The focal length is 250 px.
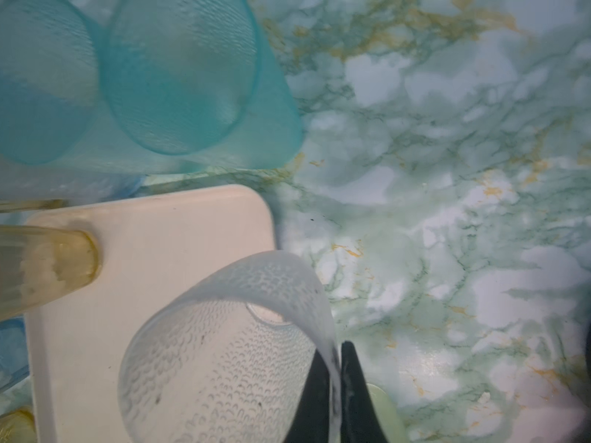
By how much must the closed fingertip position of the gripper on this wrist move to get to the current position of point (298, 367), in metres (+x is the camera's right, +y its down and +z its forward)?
(-0.010, 0.023, 0.037)

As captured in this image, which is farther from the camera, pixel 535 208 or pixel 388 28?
pixel 388 28

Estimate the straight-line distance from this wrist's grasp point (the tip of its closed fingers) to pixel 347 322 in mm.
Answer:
131

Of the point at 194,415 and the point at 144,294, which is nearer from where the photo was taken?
the point at 194,415

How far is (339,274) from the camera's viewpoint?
0.216 meters

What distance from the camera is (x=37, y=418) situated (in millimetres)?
297

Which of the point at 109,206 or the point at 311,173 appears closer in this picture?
the point at 311,173

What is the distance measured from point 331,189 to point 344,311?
10.1cm

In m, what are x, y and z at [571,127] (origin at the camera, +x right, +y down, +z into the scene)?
(0.212, -0.068, 0.161)

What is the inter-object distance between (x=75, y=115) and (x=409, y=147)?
0.209 m

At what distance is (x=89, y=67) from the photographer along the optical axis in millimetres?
132

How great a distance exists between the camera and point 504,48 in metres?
0.172

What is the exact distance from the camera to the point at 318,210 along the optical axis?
0.219 metres

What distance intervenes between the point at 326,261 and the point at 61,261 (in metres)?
0.227

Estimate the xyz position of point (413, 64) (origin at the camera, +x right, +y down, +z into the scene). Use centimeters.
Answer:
(9.8, -12.2, 19.2)

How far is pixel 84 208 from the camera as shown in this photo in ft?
0.900

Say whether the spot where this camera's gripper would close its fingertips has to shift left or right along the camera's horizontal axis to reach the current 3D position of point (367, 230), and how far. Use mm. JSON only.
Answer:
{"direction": "right", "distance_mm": 51}

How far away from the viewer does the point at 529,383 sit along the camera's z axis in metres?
0.177

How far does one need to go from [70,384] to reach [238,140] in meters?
0.329

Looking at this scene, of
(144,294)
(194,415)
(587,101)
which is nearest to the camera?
(194,415)

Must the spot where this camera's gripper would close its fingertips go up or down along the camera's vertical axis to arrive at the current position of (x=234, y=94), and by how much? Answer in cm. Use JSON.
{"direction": "up", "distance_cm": 10.0}

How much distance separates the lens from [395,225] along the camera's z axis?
0.661ft

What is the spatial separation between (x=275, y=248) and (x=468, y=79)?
0.206m

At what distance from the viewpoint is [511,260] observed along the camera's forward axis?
0.582 feet

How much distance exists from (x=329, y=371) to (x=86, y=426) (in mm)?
348

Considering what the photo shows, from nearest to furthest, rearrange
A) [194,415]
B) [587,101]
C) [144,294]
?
[194,415], [587,101], [144,294]

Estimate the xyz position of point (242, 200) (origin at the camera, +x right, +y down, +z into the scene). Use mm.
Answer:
(-45, -18, 234)
